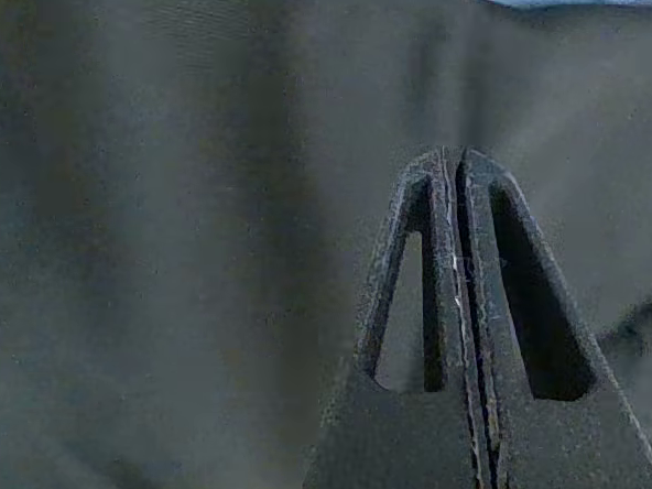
<question>closest to cam between pixel [612, 42] and pixel [177, 46]?</question>
<answer>pixel [177, 46]</answer>
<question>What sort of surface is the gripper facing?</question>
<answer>It is facing a dark, greyish fabric with soft folds.</answer>
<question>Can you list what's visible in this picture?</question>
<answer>There are two dark gripper fingers, a dark grey cloth, and a bit of something pale blue at the top right edge.</answer>
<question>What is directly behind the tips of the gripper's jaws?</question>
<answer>dark grey cloth</answer>
<question>Estimate the camera's range to pixel [84, 464]. In centimeters, please.</question>
<answer>23.6 cm</answer>
<question>What is the direct line distance between pixel [84, 464] and the cloth near [69, 234]? In centimeters, please.</question>
<answer>7.8 cm</answer>
